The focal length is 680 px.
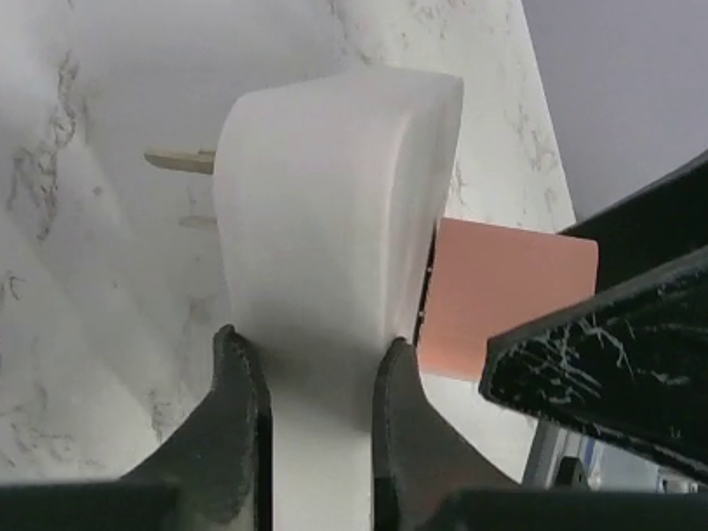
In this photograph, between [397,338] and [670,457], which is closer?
[670,457]

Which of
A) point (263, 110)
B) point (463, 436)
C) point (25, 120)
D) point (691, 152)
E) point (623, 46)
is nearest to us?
point (463, 436)

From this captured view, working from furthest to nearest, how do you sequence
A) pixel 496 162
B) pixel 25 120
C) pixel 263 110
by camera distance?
1. pixel 496 162
2. pixel 25 120
3. pixel 263 110

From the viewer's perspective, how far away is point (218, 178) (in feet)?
0.369

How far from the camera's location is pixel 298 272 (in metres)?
0.118

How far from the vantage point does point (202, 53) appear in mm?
179

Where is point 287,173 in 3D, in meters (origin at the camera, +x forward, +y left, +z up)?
(0.110, 0.011, 0.015)

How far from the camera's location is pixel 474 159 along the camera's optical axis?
33.0cm

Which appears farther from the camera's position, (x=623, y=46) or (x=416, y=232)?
(x=623, y=46)

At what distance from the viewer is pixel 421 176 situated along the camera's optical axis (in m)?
0.140

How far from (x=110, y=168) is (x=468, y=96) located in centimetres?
21.5

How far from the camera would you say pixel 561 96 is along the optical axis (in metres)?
0.504

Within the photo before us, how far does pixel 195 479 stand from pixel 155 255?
0.096 m

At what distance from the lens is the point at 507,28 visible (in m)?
0.376

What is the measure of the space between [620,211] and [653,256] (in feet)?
0.055

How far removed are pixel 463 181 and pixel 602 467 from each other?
28.6cm

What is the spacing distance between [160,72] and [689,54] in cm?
40.3

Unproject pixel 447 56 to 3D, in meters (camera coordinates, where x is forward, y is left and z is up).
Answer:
(0.310, -0.042, 0.094)

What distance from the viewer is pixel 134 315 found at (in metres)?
0.157

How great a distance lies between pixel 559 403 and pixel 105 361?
96 millimetres

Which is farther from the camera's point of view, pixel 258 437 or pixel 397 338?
pixel 397 338

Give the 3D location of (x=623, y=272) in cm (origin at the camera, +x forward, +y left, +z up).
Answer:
(20.9, -8.2, -0.2)

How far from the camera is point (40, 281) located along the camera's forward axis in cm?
13.8
